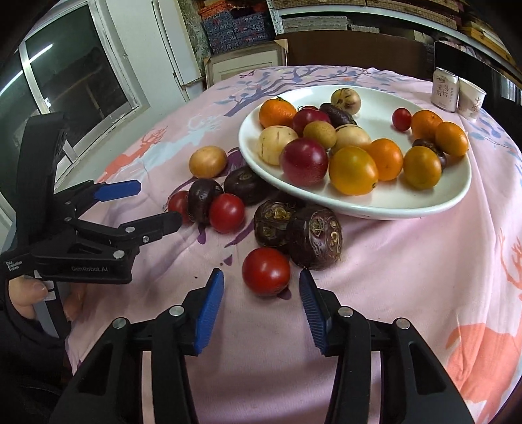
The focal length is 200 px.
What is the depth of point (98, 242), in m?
0.100
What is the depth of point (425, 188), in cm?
12.8
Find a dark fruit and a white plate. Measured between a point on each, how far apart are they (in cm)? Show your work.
Dark fruit: pixel (204, 190), depth: about 15.4 cm
White plate: pixel (392, 201), depth: about 13.9 cm
Offset in the image plane: about 15.2 cm
Depth offset = 15.4 - 13.9 = 1.5 cm
Straight-line distance = sqrt(offset in the image plane^2 + depth offset^2) = sqrt(15.2^2 + 1.5^2) = 15.3 cm
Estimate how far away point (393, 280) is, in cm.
11.0
